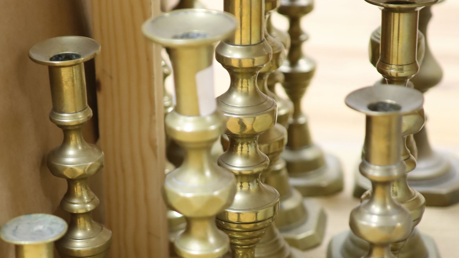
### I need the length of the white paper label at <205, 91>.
26 mm

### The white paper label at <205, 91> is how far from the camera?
770 mm

